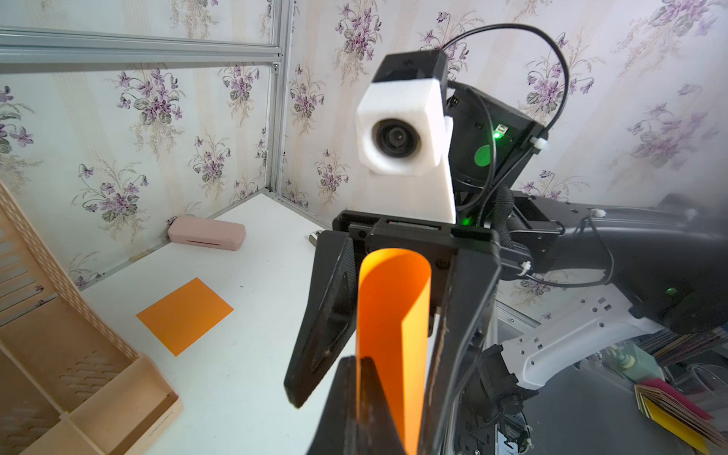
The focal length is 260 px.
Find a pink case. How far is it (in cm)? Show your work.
Position in the image: (208, 232)
Edge pixels: (204, 246), (208, 218)
Size in pixels = sqrt((208 - 204)^2 + (246 - 218)^2) = 28 px
Physical size: about 7.0 cm
Depth = focal length * physical size / size in pixels = 260 * 7.0 / 28 = 65.0 cm
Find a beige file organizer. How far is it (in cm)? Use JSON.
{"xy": [89, 400], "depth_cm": 30.4}
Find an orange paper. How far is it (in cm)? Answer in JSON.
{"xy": [180, 318], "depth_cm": 49.5}
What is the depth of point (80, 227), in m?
0.477
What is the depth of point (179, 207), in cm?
64.6
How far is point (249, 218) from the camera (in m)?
0.750
